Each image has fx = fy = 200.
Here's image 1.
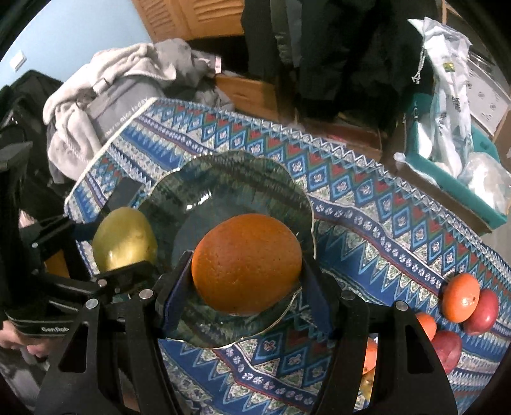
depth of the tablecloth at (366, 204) Looks like 202 millimeters.
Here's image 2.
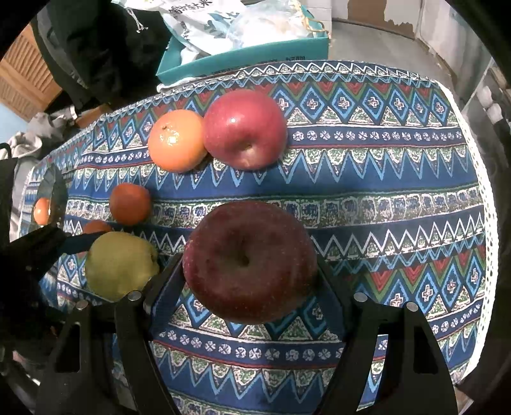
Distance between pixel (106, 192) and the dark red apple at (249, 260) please I get 248 millimeters.
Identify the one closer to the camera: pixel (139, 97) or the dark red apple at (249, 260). It looks like the dark red apple at (249, 260) is nearer.
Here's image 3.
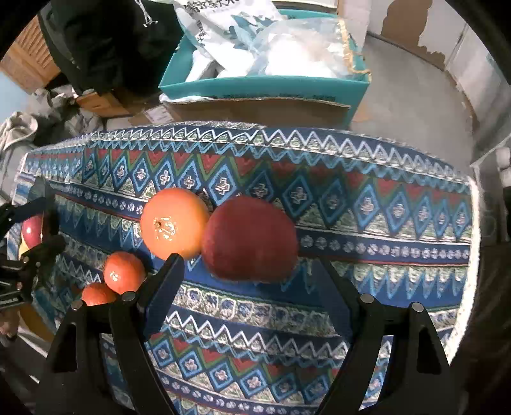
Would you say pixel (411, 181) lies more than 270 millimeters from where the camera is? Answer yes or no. No
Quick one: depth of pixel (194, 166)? I'd say 193 millimeters.
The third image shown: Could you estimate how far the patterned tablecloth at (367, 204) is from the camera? Looks like 167 millimeters.
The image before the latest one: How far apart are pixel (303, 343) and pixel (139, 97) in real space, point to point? Around 885 millimeters, point to point.
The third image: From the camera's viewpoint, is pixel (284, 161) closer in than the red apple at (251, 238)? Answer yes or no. No
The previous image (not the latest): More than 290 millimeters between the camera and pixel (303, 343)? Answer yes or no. No
